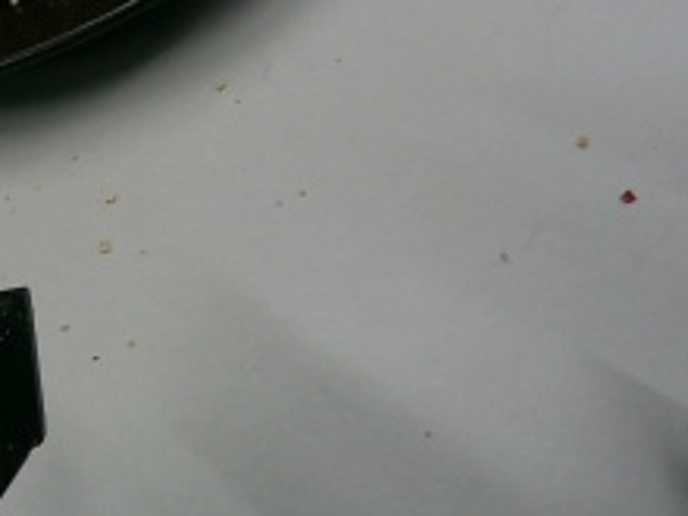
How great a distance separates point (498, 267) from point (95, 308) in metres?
0.082

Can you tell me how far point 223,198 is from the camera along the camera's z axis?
148 mm

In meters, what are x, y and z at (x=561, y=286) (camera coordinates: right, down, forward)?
(0.039, 0.005, 0.125)

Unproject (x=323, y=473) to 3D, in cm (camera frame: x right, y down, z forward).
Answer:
(-0.4, 3.6, 11.4)

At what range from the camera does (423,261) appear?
0.433 ft

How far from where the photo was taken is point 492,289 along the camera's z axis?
127mm

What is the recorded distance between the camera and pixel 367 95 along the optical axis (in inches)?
6.19

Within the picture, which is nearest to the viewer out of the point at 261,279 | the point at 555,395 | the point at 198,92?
the point at 555,395

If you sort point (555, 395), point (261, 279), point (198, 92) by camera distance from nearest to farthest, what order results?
1. point (555, 395)
2. point (261, 279)
3. point (198, 92)

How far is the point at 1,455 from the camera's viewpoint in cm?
7.3

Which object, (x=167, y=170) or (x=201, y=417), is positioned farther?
(x=167, y=170)

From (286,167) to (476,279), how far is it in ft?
0.163

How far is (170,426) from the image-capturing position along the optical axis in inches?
4.81

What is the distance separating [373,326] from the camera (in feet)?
0.415

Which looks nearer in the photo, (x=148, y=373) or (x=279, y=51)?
(x=148, y=373)

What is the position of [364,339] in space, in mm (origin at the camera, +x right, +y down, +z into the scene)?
(4, 15, 126)

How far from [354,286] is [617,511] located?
0.058 m

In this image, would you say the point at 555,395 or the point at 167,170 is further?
the point at 167,170

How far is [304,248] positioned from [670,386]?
0.228 feet

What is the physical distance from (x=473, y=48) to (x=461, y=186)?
1.58 inches

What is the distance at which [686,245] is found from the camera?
4.94 inches

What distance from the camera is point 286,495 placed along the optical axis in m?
0.113

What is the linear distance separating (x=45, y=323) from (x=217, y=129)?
0.059m
